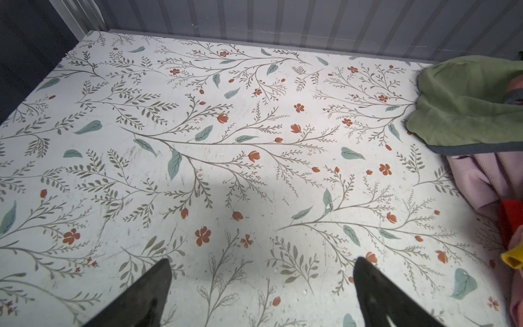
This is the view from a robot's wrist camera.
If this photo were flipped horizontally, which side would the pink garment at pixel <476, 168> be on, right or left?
left
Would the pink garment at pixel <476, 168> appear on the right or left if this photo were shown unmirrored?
right
